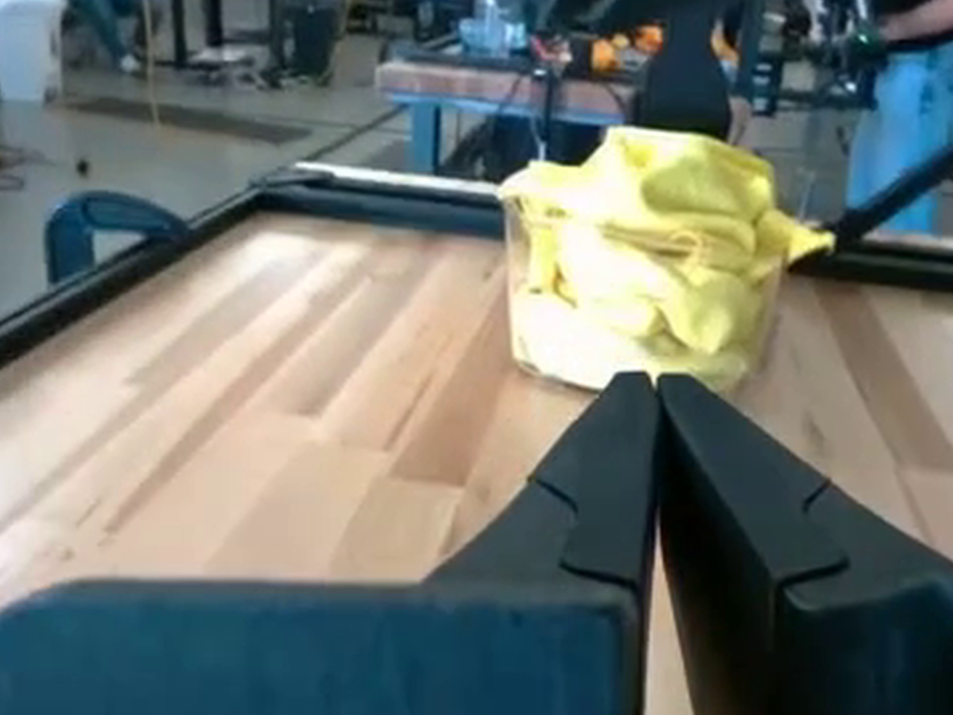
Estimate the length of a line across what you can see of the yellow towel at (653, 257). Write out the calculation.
Real size ~ 16.3 cm
Opposite edges: (524, 257), (798, 257)
Size in the image = 798 - 524 = 274 px
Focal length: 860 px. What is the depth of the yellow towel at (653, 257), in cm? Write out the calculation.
Depth = focal length * real size / size in the image = 860 * 16.3 / 274 = 51.2 cm
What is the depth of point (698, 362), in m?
0.506
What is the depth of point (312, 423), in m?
0.455
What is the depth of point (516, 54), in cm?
204.7
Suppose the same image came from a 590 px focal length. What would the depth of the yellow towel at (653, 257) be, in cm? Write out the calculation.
Depth = focal length * real size / size in the image = 590 * 16.3 / 274 = 35.1 cm
